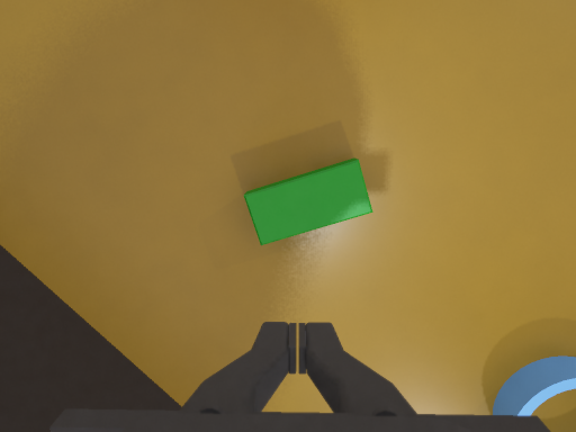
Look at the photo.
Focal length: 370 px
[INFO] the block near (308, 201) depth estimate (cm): 23
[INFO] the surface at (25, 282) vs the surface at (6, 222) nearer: surface at (6, 222)
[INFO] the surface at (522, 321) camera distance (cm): 27
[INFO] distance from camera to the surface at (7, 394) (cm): 51
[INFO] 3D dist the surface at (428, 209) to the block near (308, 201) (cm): 8
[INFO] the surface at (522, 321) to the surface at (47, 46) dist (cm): 37
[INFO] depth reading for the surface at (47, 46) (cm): 23
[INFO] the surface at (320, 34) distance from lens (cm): 23
